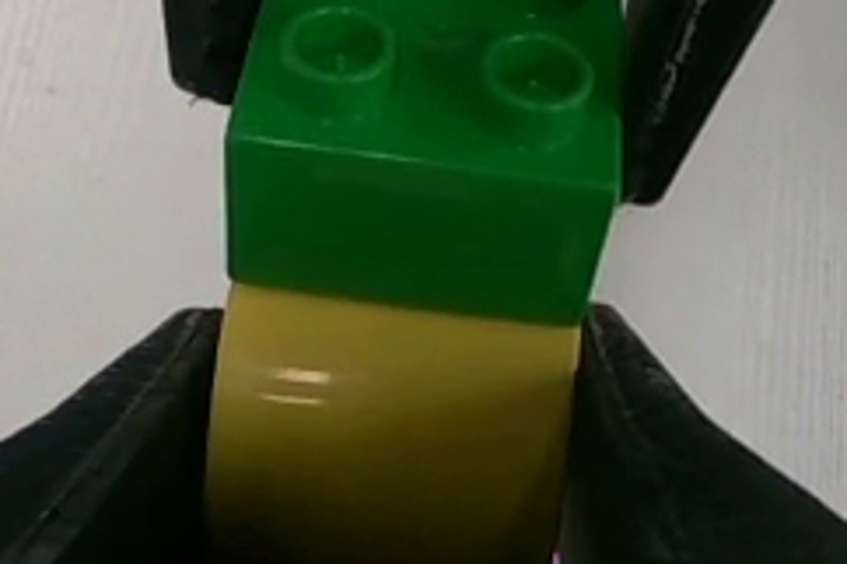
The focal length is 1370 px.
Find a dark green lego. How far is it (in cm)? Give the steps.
Position in the image: (421, 152)
Opposite edges: (243, 77), (617, 129)
Apparent span = √((617 − 243)² + (129 − 77)²) = 378 px
Physical span ≈ 3.0 cm
Distance from the camera = focal length × physical span ÷ apparent span = 1370 × 3.0 ÷ 378 = 10.9 cm
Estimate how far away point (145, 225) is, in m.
0.334
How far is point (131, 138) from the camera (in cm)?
33.9
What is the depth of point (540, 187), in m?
0.106
